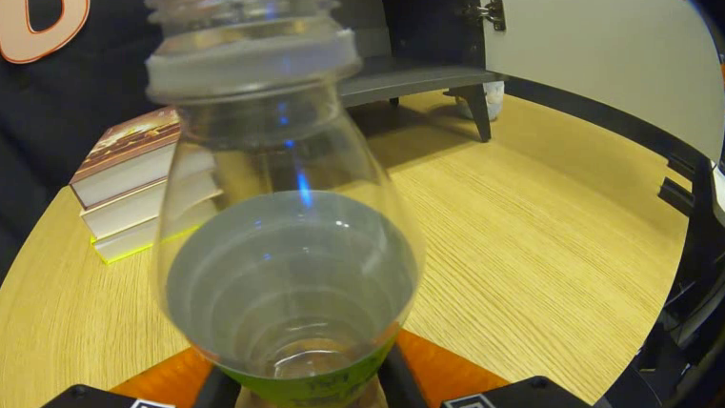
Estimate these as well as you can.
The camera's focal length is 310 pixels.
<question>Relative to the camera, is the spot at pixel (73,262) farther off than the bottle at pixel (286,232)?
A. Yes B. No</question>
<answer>A</answer>
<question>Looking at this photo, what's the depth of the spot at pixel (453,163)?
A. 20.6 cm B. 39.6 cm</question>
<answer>B</answer>
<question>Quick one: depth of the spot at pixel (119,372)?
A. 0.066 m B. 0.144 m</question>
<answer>B</answer>
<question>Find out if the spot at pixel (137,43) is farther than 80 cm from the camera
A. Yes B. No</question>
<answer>B</answer>
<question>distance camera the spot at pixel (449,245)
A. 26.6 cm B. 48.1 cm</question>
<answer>A</answer>
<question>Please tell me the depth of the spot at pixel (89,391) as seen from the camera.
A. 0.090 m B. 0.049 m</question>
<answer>B</answer>
